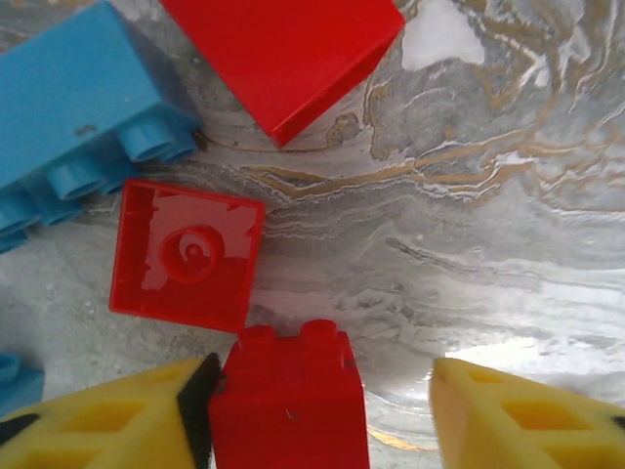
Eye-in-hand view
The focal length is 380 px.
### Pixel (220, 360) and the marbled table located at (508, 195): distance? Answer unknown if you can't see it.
9.1 centimetres

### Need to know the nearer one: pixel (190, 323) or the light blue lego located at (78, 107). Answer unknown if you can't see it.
The light blue lego located at (78, 107)

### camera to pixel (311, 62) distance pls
6.6 centimetres

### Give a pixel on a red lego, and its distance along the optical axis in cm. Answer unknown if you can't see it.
(288, 405), 7.5 centimetres

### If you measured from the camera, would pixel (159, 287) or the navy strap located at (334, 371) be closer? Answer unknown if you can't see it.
unknown

